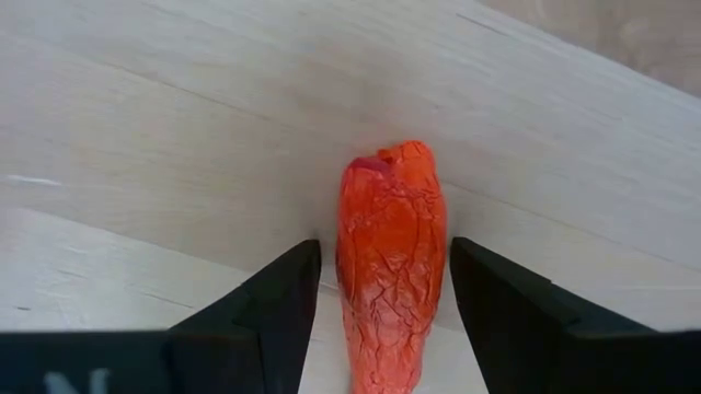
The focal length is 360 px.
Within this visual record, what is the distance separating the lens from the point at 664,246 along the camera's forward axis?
0.108m

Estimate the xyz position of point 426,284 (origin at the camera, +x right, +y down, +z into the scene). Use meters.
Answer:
(0.020, 0.023, 0.093)

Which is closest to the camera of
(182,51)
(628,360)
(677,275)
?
(628,360)

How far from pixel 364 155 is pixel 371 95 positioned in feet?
0.053

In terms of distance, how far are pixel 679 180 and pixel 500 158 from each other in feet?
0.180

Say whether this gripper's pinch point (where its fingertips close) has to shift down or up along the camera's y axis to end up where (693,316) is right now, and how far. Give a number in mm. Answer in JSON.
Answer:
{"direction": "down", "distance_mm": 21}

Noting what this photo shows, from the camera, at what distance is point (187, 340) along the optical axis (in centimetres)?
3.7

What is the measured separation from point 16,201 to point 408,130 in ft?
0.363

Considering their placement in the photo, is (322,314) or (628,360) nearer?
(628,360)

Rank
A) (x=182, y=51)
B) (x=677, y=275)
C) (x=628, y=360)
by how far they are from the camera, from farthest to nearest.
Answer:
(x=677, y=275) > (x=182, y=51) > (x=628, y=360)

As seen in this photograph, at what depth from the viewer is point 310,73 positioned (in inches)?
3.58

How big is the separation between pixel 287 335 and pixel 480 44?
8.5 cm

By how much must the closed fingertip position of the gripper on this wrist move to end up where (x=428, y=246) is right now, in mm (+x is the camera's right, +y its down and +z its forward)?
(10, -6, -18)

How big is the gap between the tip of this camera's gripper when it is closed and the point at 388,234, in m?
0.021

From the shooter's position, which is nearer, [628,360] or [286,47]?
[628,360]

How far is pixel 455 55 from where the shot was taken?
9.1 centimetres

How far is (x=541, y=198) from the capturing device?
0.103 m

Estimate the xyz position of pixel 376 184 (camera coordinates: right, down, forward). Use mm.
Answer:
(7, -3, 91)

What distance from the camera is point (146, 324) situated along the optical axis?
0.111 meters

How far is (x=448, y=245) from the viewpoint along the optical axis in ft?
0.349

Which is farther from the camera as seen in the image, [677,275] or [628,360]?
[677,275]

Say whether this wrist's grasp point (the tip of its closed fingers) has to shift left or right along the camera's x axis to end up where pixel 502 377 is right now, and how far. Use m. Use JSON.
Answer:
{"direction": "right", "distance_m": 0.023}

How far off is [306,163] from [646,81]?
3.72 inches

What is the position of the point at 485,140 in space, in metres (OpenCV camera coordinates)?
(0.038, -0.016, 0.097)

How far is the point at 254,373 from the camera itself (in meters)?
0.057

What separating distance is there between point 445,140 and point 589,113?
1.59 inches

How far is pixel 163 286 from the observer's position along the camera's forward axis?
0.351 ft
